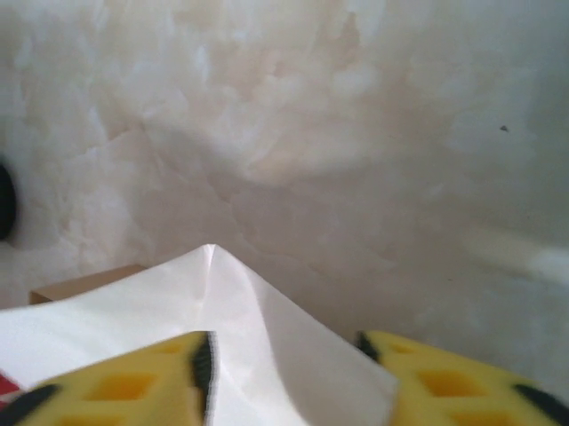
[request] I want to know how far the spot at <316, 23> is from the camera. Give it in inches.
[reply] 5.7
[request] Which is closest to the camera between the spot at <25, 232> and the spot at <124, 219>?
[reply] spot at <124, 219>
[request] Determine the distance from the spot at <178, 33> to the spot at <124, 219>. Give it in inches.
[reply] 4.3
[request] What's the length of the vector from the spot at <332, 154> to the spot at <316, 23> in inches?
[reply] 2.2
[request] What's the z-distance of the spot at <332, 154> from the camera in inches?
[reply] 5.8
[request] What's the range from the camera to the spot at <555, 111> in inches?
[reply] 4.4
[request] Kindly provide the distance between the spot at <25, 232> and the spot at <555, 111>. Give it in inches.
[reply] 12.7
